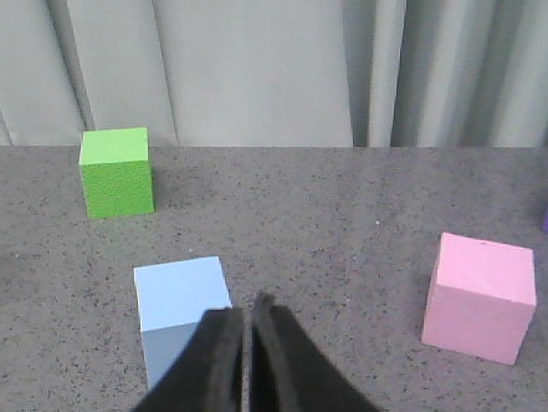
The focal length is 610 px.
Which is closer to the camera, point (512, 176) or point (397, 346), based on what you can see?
point (397, 346)

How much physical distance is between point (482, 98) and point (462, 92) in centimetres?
3.6

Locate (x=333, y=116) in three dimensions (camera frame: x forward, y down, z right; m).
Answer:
(0.665, -0.097, 0.065)

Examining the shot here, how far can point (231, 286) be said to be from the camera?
49.3 centimetres

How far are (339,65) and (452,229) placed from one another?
0.670ft

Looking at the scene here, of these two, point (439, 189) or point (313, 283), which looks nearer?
point (313, 283)

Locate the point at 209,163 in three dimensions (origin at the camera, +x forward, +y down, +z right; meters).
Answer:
(0.648, -0.045, -0.069)

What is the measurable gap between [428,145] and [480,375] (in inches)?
13.18

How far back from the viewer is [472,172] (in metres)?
0.644

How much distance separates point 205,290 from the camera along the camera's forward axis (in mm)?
403

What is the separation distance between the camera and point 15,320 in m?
0.458

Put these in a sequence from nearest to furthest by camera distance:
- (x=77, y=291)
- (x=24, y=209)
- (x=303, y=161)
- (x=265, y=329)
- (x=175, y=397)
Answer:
(x=175, y=397)
(x=265, y=329)
(x=77, y=291)
(x=24, y=209)
(x=303, y=161)

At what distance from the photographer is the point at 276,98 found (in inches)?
25.70

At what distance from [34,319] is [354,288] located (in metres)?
0.252

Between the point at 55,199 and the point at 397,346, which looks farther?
the point at 55,199

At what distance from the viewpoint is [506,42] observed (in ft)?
2.160

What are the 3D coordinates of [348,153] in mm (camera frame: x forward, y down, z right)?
(671, -57, 81)

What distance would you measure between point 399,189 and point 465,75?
0.157 m

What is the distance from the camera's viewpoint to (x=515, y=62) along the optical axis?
0.658 m

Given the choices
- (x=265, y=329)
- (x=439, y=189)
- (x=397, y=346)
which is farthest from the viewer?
(x=439, y=189)

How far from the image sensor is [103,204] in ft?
1.823

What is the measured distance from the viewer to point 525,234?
0.559 meters

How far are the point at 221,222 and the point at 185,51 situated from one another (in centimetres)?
19.2
